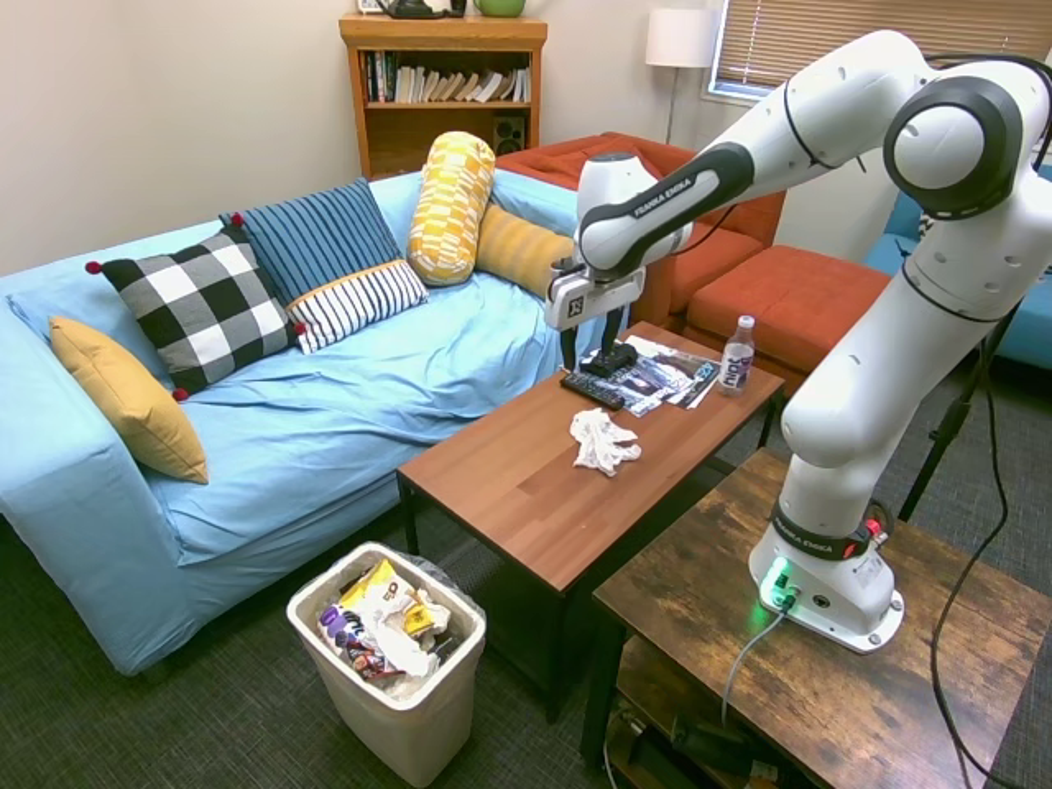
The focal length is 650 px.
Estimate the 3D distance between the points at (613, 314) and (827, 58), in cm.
51.7
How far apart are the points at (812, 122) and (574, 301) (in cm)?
43.0
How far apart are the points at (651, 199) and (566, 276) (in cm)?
22.9
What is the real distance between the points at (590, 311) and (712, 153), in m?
0.361
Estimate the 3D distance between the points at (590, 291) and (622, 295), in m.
0.078
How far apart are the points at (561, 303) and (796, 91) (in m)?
0.427
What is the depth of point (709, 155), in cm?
73.6
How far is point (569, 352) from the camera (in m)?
1.086
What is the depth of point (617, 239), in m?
0.834
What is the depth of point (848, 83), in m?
0.639
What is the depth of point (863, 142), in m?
0.679
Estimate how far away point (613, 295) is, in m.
1.070
